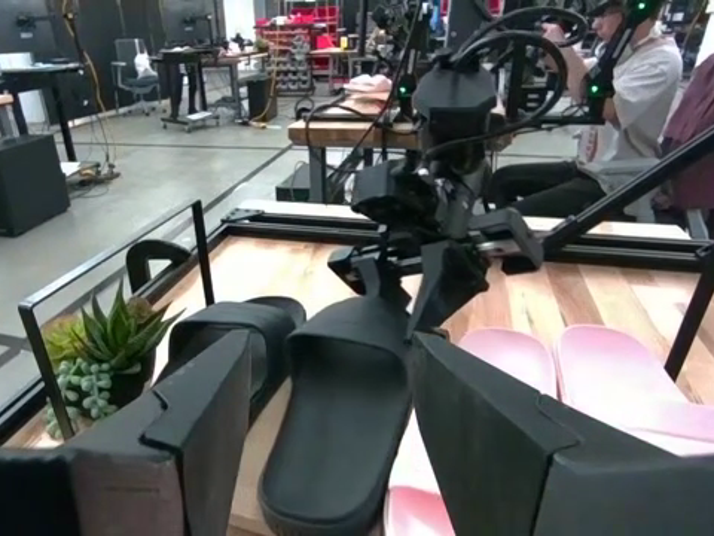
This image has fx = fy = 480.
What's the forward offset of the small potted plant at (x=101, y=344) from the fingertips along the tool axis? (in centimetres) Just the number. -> 26.4
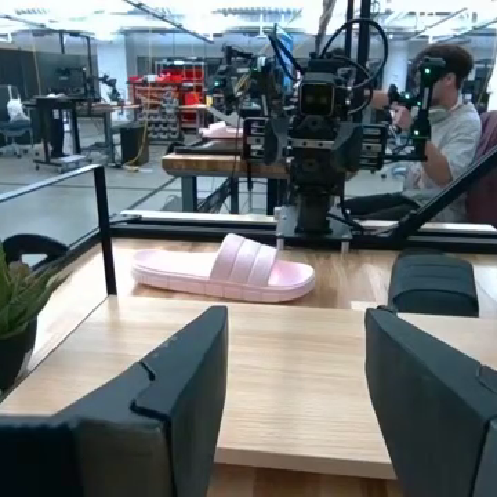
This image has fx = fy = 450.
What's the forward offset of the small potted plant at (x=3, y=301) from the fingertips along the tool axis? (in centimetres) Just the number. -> 22.4
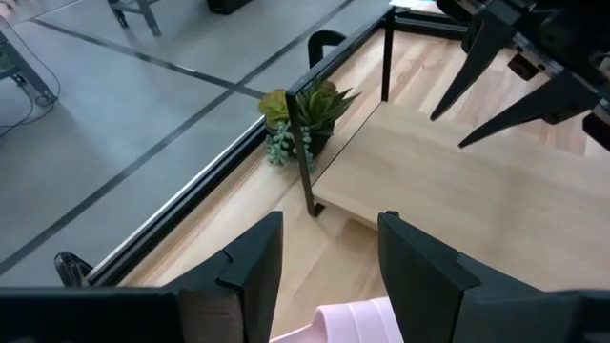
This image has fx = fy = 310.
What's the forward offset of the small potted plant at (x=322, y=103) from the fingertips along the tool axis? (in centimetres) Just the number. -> 29.7
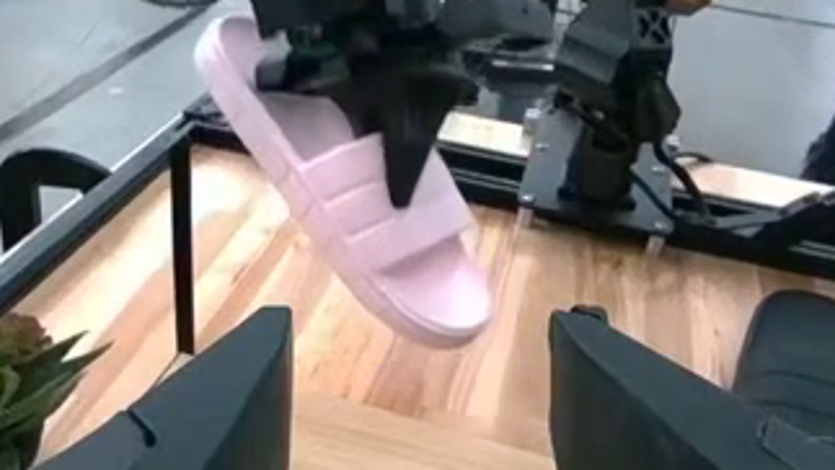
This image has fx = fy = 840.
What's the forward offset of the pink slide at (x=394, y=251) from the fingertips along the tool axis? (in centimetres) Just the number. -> 32.6
